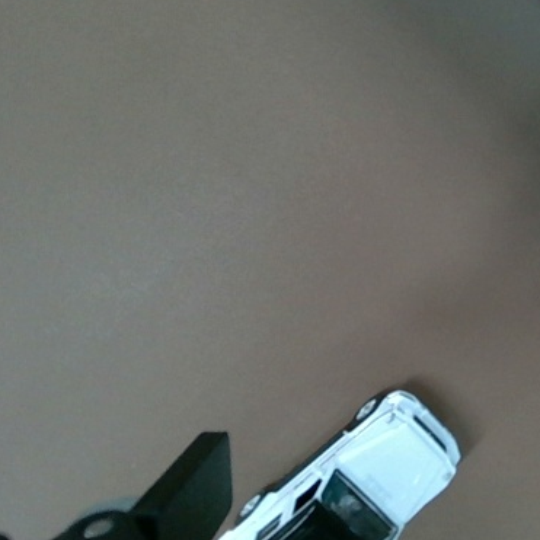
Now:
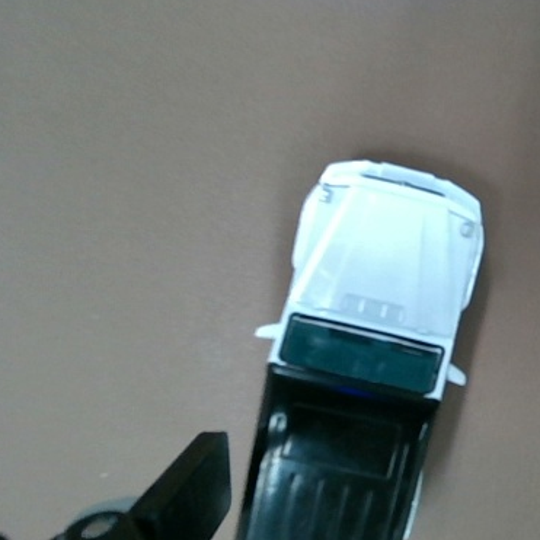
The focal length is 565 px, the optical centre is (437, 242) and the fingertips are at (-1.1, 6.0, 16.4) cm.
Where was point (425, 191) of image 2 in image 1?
[438, 443]
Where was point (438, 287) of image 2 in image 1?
[414, 497]
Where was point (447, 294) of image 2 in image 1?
[416, 502]
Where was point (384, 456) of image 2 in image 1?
out of view
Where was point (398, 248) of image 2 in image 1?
[408, 467]
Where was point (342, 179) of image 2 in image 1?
[403, 415]
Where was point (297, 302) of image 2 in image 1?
[342, 463]
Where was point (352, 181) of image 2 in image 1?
[407, 419]
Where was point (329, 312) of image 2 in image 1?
[354, 479]
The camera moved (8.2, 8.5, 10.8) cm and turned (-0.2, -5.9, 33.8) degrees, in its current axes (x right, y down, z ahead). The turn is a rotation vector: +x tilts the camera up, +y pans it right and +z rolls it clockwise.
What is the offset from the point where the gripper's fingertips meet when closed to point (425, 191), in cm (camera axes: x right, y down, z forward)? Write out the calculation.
Same point in image 1: (438, 443)
Lens distortion: small
Corrected for the turn = (438, 443) rotated by (0.2, 5.9, -33.8) degrees = (606, 392)
Disparity in y = 392 - 191 = 201 px
Pixels from centre = 392 - 242 = 150 px
Depth = (focal length × move down - pixels from centre × move ahead) / disparity = (565 × 8.5 - 150 × 10.8) / 201 = (4802.5 - 1620) / 201 = 3182.5 / 201 = 15.8 cm
Right of the camera = (x - centre x) × depth / focal length = (425 - 437) × 15.8 / 565 = -0.3 cm
Down from the camera = (y - centre y) × depth / focal length = (191 - 242) × 15.8 / 565 = -1.4 cm
Offset = (right, down, depth) - fingertips = (-0.3, -1.4, 15.8) - (-1.1, 6.0, 16.4) = (0.8, -7.4, -0.6) cm
Between the fingers? no
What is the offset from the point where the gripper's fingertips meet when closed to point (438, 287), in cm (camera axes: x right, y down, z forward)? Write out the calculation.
Same point in image 1: (414, 497)
Lens distortion: small
Corrected for the turn = (414, 497) rotated by (0.2, 5.9, -33.8) degrees = (616, 451)
Disparity in x = 616 - 438 = 178 px
Pixels from centre = 616 - 437 = 179 px
Depth = (focal length × move right - pixels from centre × move ahead) / disparity = (565 × 8.2 - 179 × 10.8) / 178 = (4633 - 1933.2) / 178 = 2699.8 / 178 = 15.2 cm
Right of the camera = (x - centre x) × depth / focal length = (438 - 437) × 15.2 / 565 = 0.0 cm
Down from the camera = (y - centre y) × depth / focal length = (287 - 242) × 15.2 / 565 = 1.2 cm
Offset = (right, down, depth) - fingertips = (0.0, 1.2, 15.2) - (-1.1, 6.0, 16.4) = (1.1, -4.8, -1.2) cm
Between the fingers? no
